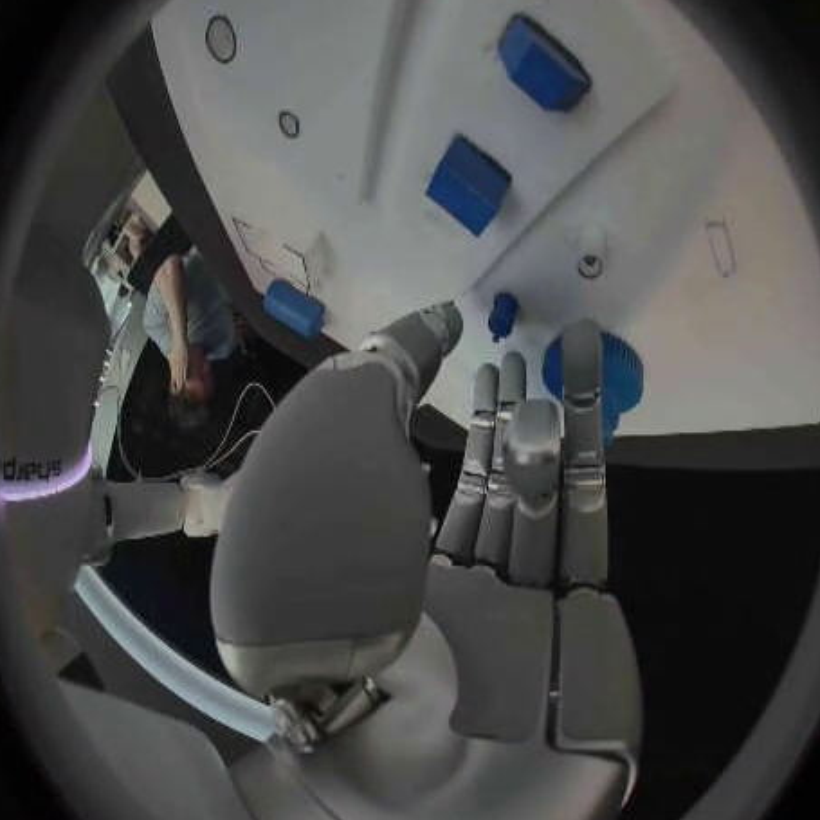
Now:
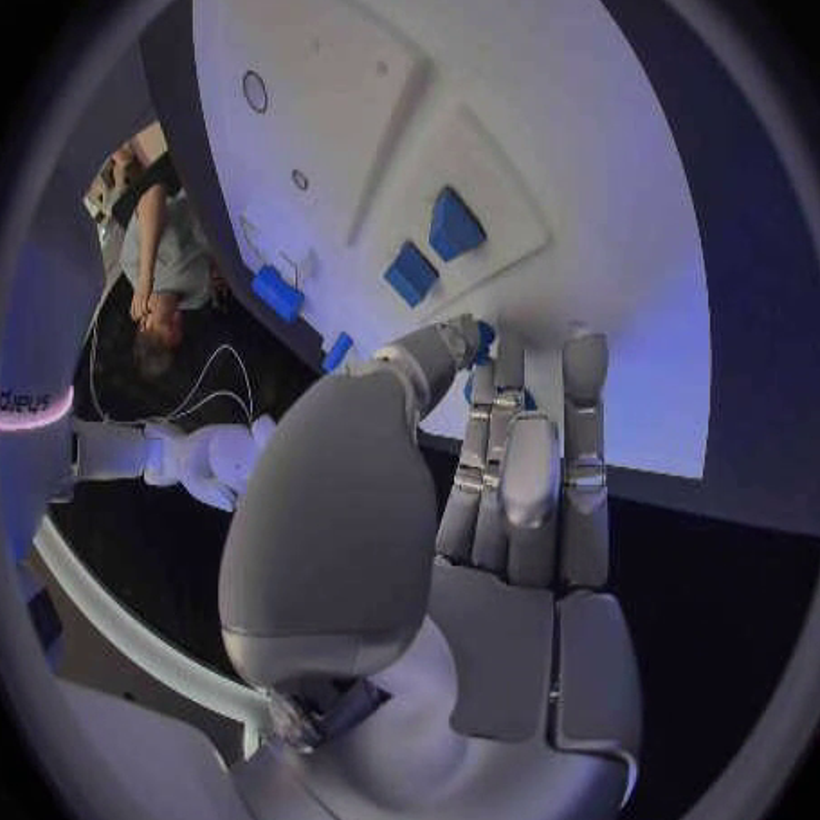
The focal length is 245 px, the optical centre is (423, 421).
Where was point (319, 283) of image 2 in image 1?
[339, 281]
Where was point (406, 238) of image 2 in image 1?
[453, 134]
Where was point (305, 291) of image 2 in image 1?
[322, 296]
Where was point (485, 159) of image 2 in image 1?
out of view
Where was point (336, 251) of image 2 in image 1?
[350, 216]
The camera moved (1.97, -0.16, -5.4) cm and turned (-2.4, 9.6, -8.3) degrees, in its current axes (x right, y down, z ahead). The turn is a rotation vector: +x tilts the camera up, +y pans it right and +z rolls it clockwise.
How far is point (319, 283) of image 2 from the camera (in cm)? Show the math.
Same point in image 1: (339, 281)
Lens distortion: too large to triangulate
Depth by eye ≈ 21.1 cm
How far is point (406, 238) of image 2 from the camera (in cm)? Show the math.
Same point in image 1: (453, 134)
Lens distortion: too large to triangulate
Depth by eye ≈ 11.4 cm
